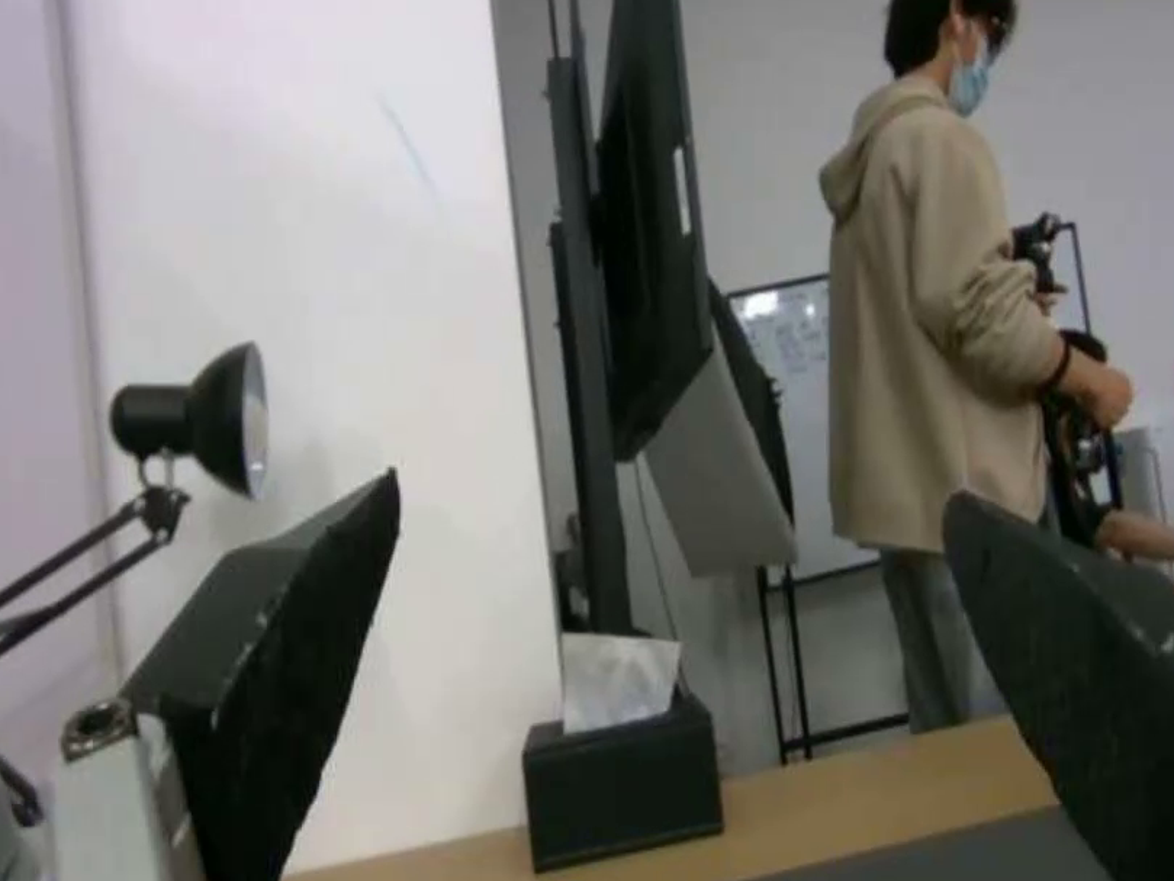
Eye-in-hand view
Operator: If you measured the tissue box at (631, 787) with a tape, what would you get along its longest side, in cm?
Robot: roughly 19.4 cm
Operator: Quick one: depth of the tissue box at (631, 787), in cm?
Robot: roughly 71.1 cm
